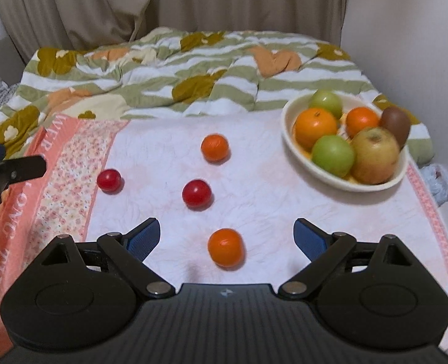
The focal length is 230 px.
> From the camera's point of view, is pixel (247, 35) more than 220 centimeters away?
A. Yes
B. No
B. No
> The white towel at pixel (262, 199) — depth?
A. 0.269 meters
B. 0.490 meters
A. 0.269 meters
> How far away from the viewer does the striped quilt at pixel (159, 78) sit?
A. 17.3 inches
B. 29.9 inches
B. 29.9 inches
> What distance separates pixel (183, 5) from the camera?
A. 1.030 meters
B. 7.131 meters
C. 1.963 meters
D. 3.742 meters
A. 1.030 meters
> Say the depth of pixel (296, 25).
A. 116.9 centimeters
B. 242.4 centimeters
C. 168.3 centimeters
A. 116.9 centimeters
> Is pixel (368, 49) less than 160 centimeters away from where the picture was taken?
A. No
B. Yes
B. Yes
